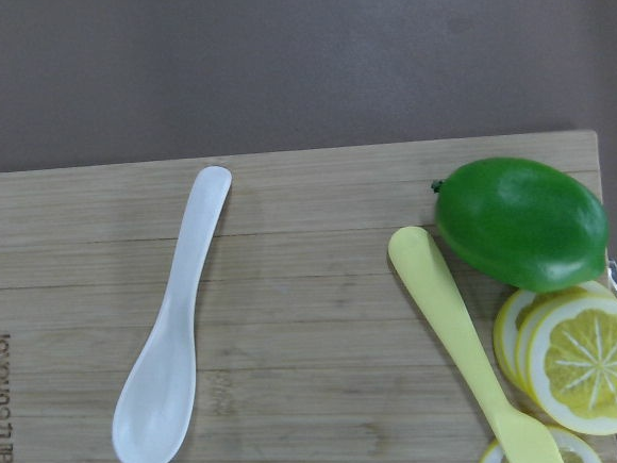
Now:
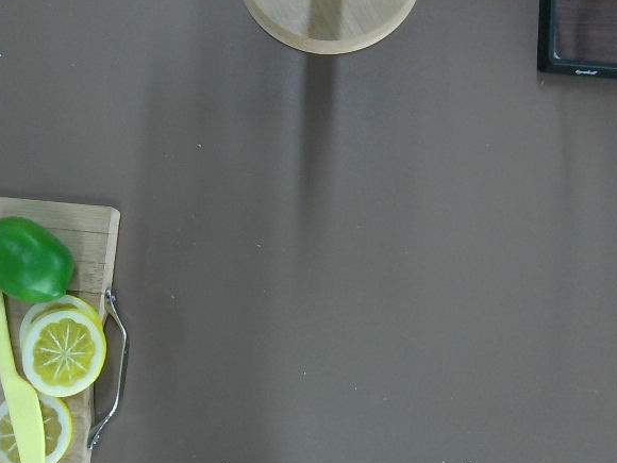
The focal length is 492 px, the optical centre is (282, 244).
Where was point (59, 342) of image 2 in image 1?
[585, 348]
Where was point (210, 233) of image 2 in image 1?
out of view
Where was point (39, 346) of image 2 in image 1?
[552, 358]
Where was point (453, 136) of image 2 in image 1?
out of view
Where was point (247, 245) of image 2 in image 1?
out of view
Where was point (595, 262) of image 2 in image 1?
out of view
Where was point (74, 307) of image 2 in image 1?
[588, 291]
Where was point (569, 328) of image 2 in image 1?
out of view
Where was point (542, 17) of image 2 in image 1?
out of view
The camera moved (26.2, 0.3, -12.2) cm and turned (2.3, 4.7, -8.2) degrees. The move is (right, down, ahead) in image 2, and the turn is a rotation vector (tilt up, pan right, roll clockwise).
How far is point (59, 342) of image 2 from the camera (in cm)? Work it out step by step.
In image 1: (585, 348)
Lens distortion: small
Without the rotation = (585, 348) rotated by (-2.3, -4.7, 8.2) degrees = (517, 402)
Disparity in x = 517 − 59 = 458 px
Pixels from centre = 517 − 282 = 235 px
Depth = (focal length × move right − pixels from centre × move ahead) ÷ disparity = (492 × 26.2 − 235 × (-12.2)) ÷ 458 = (12890.4 − (-2867)) ÷ 458 = 15757.4 ÷ 458 = 34.4 cm
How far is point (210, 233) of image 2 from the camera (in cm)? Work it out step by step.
In image 1: out of view, so can't triangulate
Depth ≈ 37.9 cm
